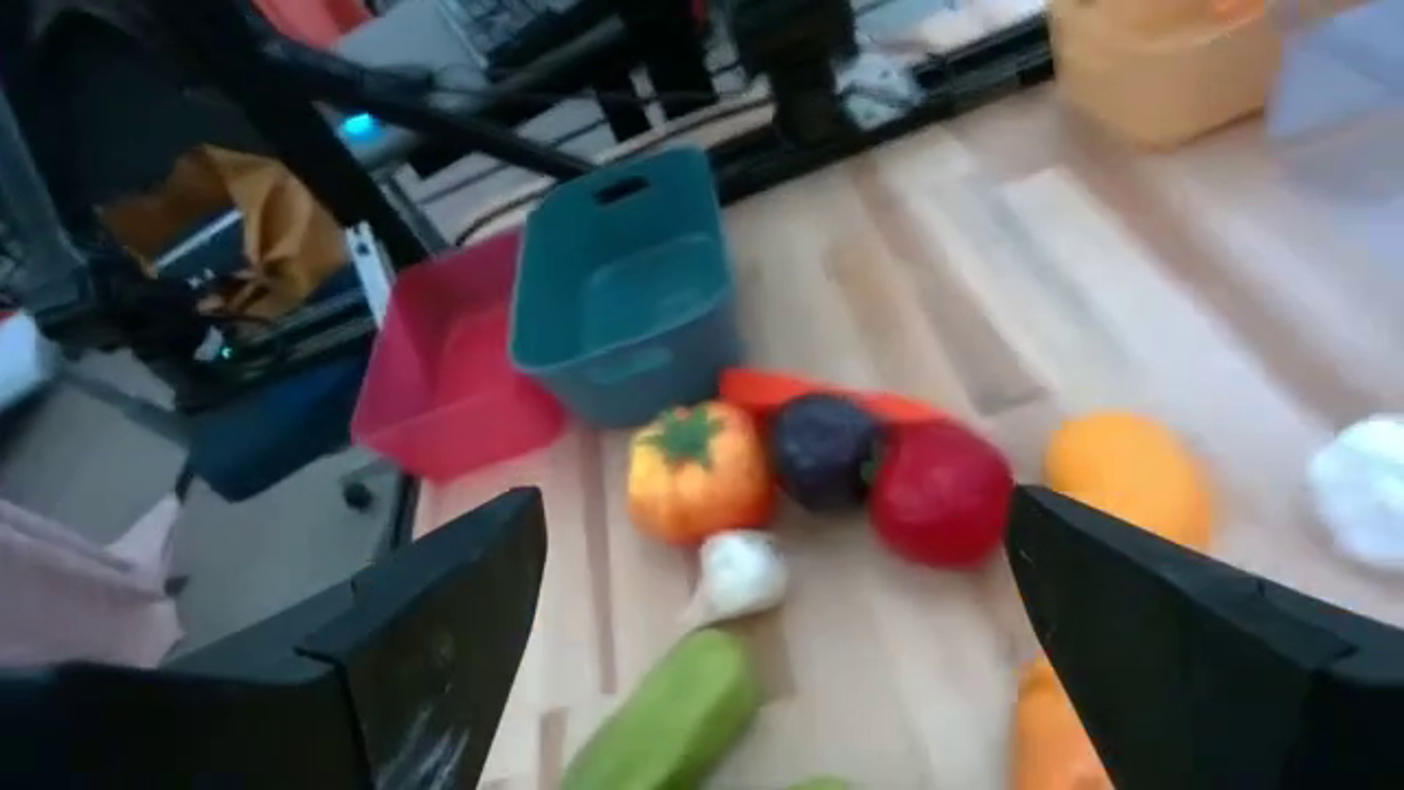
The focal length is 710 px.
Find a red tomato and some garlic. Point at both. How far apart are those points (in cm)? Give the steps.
Red tomato: pixel (944, 483), depth ≈ 30.5 cm
Garlic: pixel (742, 582), depth ≈ 33.5 cm
Offset in the image plane ≈ 9.9 cm
Depth offset = 33.5 - 30.5 = 3.0 cm
Straight-line distance = sqrt(offset in the image plane^2 + depth offset^2) = sqrt(9.9^2 + 3.0^2) = 10.3 cm
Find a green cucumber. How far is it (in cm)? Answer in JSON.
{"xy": [661, 745], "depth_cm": 29.2}
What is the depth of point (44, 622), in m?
1.588
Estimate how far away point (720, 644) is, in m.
0.317
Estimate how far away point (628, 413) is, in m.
0.459
